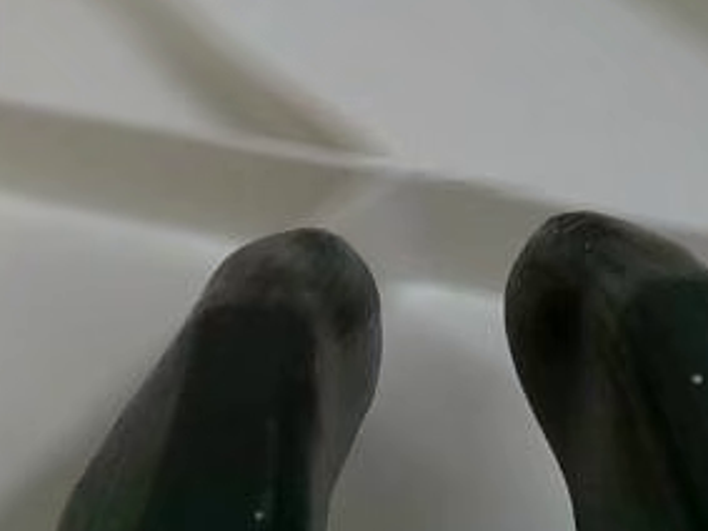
(1) Compared with point [178, 236], is point [91, 492] farther from the camera?
Solution: No
(2) Given point [338, 286] and point [624, 11], return the one farther from the camera.
Solution: Point [624, 11]
(3) how far past point [108, 507] is point [566, 376], depth-wise
Solution: 0.8 inches
(4) Work out how far point [166, 384] is from the camera's viewpoint.
Solution: 2.8 inches
(5) Compute the norm of the vector from point [338, 286] to point [108, 507].
Solution: 1.1 inches
(6) Point [624, 11] is how far from point [178, 236]?
Solution: 3.3 inches
